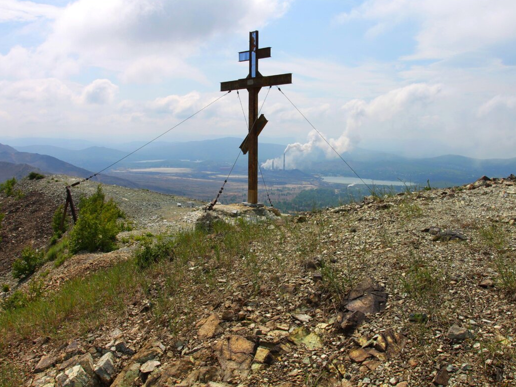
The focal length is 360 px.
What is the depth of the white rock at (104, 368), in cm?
445.7
